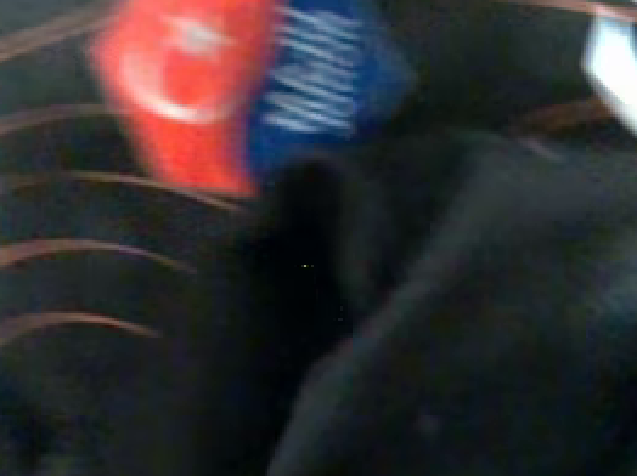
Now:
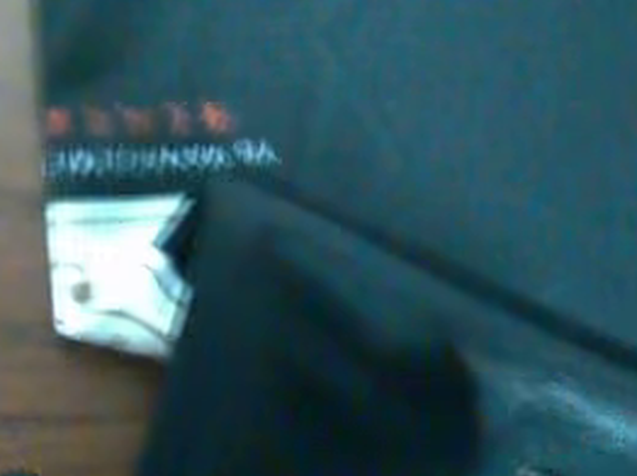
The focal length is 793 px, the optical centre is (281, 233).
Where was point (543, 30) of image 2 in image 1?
out of view
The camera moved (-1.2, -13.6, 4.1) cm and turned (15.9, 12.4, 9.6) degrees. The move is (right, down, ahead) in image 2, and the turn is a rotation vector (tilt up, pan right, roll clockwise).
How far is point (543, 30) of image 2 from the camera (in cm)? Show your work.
Same point in image 1: out of view, so can't triangulate
Estimated depth ≈ 14.2 cm
